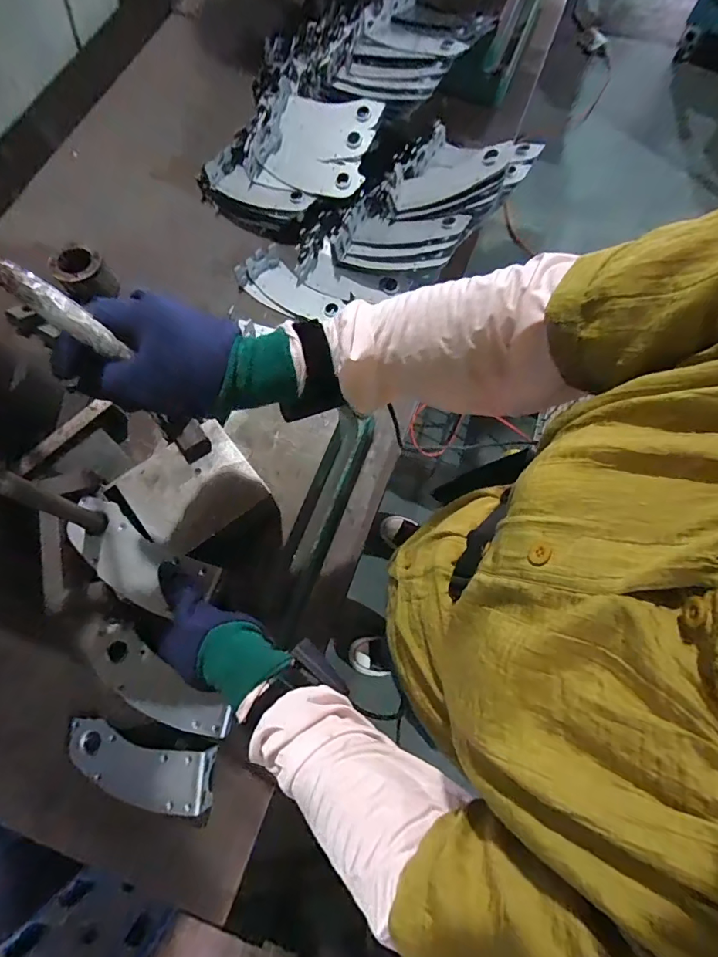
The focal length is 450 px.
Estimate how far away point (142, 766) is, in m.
0.509
